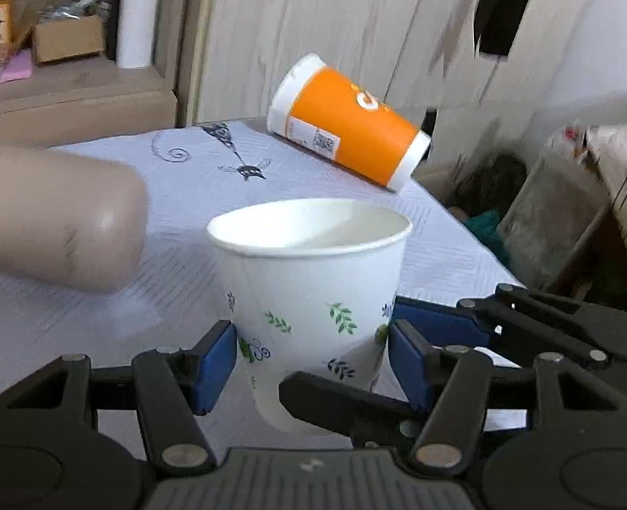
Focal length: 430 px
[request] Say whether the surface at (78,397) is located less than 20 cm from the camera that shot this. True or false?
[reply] true
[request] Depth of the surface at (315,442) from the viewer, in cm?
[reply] It's 20.9 cm away.
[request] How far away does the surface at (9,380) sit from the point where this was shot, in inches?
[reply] 7.0 in from the camera.
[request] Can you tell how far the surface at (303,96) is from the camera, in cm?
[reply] Approximately 35.5 cm.
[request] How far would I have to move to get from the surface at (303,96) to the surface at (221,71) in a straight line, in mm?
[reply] About 288 mm, straight-line.
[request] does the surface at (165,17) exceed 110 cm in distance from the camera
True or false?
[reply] false
